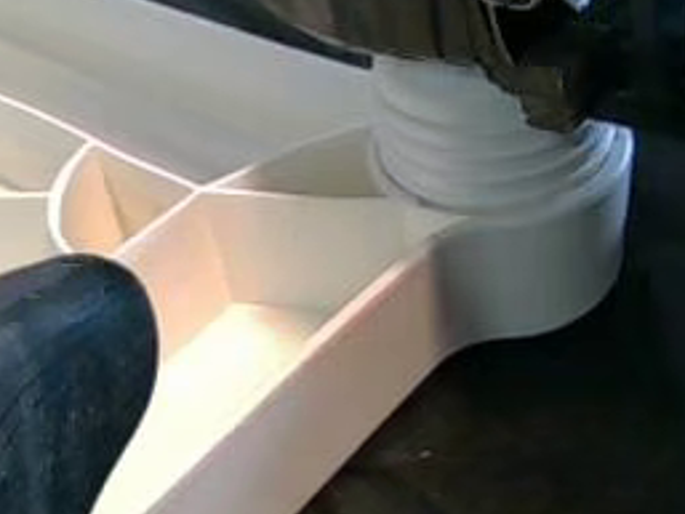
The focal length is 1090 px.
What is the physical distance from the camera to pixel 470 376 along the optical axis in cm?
20.2

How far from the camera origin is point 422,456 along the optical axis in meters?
0.191

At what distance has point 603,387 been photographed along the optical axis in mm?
194

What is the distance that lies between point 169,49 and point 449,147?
12.2cm

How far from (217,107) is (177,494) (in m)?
0.141

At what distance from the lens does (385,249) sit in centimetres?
20.7

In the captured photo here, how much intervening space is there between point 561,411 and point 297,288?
5.9 cm

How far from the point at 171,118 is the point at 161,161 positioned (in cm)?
2.0

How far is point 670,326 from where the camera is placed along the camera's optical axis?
202 mm

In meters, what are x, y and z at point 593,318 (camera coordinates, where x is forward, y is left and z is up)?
(0.208, -0.049, -0.012)

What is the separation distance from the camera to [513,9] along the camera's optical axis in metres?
0.157

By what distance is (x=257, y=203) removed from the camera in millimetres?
216

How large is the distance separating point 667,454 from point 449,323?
46 mm

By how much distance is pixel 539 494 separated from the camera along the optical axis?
180 mm

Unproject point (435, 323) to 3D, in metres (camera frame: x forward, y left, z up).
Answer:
(0.201, -0.018, -0.012)

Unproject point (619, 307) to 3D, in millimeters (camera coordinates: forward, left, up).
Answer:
(208, -54, -10)

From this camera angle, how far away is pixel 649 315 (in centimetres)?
20.5
